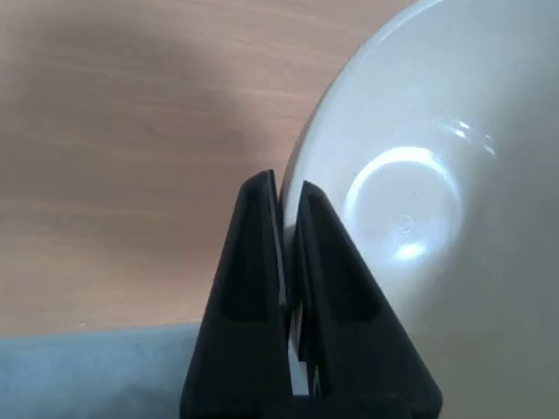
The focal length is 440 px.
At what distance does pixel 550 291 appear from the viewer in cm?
17.4

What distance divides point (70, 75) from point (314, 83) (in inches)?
6.52

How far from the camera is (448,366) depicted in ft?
0.567

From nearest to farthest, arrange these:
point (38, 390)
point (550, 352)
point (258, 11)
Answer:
point (550, 352), point (258, 11), point (38, 390)

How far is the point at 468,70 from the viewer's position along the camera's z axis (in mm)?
153

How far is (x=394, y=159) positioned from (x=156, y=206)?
14.6cm

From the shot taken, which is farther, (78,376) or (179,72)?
(78,376)

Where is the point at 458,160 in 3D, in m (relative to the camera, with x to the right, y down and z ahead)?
(0.073, -0.020, 0.182)

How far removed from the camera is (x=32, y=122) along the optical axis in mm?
238

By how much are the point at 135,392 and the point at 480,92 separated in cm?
90.2

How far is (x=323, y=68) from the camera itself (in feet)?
1.071

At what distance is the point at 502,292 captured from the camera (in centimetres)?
18.1

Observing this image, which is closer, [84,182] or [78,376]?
[84,182]

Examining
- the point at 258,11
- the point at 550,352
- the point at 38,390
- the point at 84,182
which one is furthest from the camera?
the point at 38,390

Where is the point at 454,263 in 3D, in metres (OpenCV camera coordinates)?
(0.074, 0.023, 0.189)

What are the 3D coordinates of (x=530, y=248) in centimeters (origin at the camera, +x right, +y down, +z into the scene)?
(10.1, 1.6, 18.1)

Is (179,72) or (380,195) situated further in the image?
(179,72)

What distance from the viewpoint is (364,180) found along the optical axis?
0.174 m

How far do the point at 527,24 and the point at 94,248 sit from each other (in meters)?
0.219

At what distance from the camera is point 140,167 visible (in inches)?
10.23

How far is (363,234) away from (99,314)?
0.148 meters

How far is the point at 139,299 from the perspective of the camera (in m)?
0.239

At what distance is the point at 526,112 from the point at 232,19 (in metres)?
0.213
